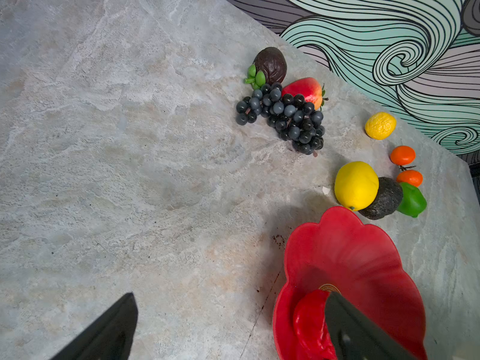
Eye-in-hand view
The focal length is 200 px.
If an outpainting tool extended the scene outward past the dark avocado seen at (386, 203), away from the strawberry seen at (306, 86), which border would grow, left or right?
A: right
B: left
A
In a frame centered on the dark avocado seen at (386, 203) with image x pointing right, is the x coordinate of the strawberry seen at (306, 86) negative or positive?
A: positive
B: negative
B
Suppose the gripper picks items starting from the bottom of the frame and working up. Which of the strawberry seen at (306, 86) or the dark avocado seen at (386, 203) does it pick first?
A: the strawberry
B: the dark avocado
B
